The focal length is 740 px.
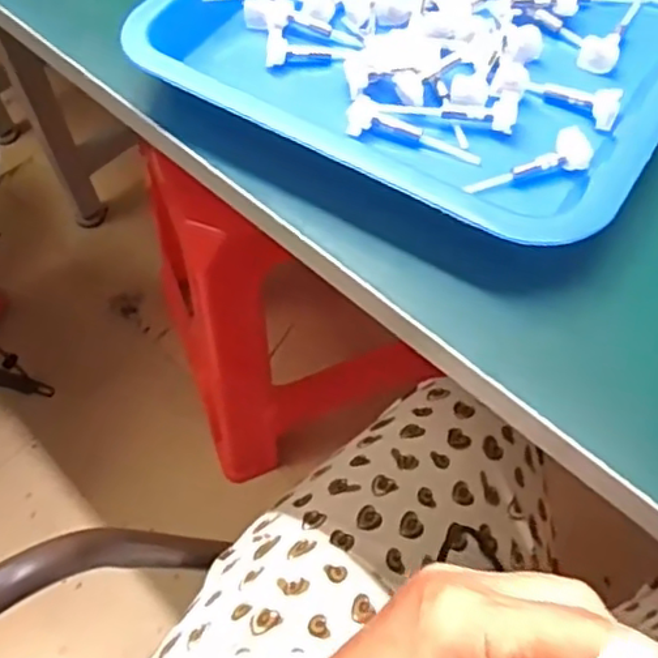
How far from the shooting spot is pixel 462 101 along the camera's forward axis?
1.199ft

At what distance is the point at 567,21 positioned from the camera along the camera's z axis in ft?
1.291

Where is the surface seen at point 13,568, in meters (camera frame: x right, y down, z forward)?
(-0.174, 0.130, 0.414)

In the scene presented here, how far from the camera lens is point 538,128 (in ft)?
1.180

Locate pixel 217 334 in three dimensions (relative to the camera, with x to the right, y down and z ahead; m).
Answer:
(-0.120, 0.004, 0.787)

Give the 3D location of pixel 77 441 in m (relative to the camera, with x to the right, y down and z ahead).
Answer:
(-0.377, 0.166, 1.110)

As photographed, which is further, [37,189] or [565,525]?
[37,189]

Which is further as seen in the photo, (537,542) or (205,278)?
(205,278)

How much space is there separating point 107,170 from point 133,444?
474mm

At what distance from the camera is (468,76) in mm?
367

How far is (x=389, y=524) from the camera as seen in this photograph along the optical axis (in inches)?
19.67

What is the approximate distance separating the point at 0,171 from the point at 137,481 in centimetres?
71.9

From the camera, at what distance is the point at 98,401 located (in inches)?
44.89

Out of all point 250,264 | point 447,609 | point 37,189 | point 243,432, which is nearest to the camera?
point 447,609

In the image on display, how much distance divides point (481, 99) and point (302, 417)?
2.205ft

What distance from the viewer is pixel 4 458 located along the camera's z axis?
1.113 m

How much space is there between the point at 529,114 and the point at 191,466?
0.892 m

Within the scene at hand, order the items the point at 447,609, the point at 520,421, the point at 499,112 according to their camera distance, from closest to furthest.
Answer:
the point at 447,609 < the point at 520,421 < the point at 499,112

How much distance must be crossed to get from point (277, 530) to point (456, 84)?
314 mm

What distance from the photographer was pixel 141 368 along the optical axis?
1159 millimetres

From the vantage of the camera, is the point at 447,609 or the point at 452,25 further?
the point at 452,25

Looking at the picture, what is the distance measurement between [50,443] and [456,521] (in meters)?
0.794

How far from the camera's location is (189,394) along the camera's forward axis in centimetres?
114.5
